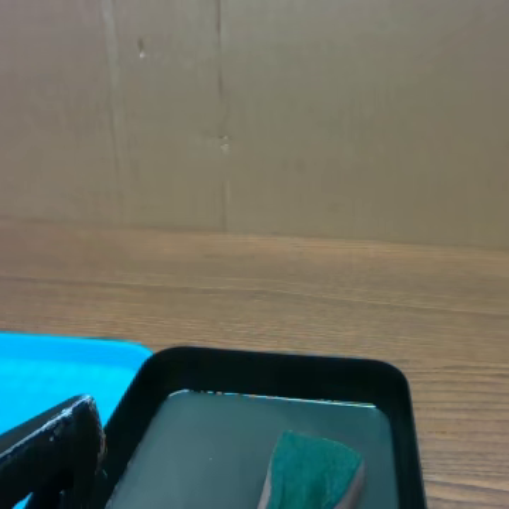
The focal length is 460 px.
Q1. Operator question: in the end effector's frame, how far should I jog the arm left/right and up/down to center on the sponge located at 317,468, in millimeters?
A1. The gripper should go 1 millimeter to the left and 152 millimeters down.

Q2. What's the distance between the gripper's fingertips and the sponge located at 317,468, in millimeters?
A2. Around 192 millimeters, I'd say.

